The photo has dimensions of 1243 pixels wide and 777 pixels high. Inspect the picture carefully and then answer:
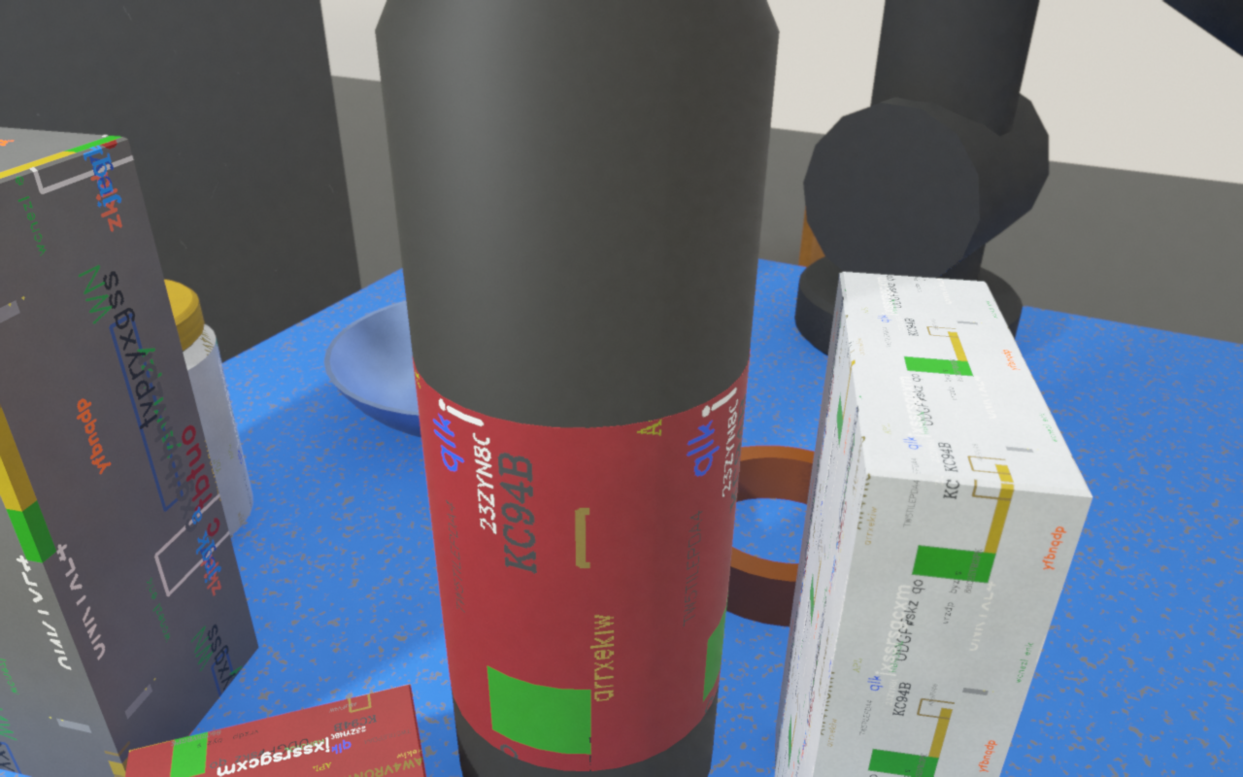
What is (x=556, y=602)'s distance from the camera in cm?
22.3

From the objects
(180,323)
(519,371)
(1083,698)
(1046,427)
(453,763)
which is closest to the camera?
(1046,427)

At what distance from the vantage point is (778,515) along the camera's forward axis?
424 millimetres

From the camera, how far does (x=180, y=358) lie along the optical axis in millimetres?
282

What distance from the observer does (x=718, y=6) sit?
0.169 m

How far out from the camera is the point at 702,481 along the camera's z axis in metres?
0.220

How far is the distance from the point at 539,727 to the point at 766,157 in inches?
6.41

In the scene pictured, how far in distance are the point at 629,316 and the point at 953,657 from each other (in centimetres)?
9.1

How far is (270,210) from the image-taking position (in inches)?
31.72

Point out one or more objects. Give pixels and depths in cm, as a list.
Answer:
- box (923,539): 15.7 cm

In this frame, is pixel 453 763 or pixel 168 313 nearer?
pixel 168 313

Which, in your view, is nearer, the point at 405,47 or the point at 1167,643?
the point at 405,47

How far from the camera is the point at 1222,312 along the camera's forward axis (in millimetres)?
2758

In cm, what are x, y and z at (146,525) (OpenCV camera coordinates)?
(-14.7, 4.2, 27.6)

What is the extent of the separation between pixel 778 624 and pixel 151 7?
2.075 feet

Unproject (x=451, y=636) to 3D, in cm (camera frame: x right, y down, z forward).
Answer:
(-4.9, 7.2, 25.9)

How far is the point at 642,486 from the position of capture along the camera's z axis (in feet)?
0.686

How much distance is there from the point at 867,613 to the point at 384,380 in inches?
15.41
